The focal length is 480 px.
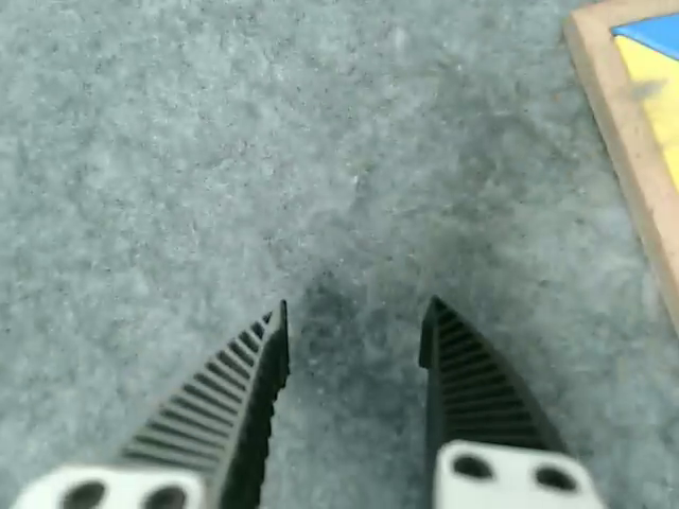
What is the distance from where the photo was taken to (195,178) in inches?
6.51

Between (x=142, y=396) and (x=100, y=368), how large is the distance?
17mm

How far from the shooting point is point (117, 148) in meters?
0.17

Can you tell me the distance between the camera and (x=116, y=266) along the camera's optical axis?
16.1 cm

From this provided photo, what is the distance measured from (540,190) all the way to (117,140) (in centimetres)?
14.6

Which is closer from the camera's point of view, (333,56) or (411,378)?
(411,378)

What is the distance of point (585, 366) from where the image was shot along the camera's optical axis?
0.465 feet

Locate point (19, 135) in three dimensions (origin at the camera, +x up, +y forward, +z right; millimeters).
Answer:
(44, 174, -115)

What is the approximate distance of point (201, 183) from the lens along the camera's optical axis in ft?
0.54

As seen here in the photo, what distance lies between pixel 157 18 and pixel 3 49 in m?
0.06

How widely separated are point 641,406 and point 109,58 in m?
0.21

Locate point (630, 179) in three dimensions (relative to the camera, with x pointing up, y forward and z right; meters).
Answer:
(0.023, 0.146, 0.089)

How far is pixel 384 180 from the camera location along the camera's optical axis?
15.9 cm

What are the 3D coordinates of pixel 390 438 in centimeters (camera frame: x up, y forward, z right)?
(-5.4, 14.2, 1.6)

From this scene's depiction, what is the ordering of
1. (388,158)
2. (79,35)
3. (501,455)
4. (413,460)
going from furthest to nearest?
(79,35) → (388,158) → (413,460) → (501,455)

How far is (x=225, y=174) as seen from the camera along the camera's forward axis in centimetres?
16.5

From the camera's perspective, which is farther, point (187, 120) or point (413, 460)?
point (187, 120)

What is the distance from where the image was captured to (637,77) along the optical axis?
15.1 centimetres

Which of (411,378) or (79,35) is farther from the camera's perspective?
(79,35)

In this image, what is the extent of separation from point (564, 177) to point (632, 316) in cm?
4.7

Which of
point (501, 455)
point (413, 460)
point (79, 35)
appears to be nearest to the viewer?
point (501, 455)

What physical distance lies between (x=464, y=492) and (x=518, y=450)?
0.01 m

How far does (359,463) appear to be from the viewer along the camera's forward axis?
0.463 feet
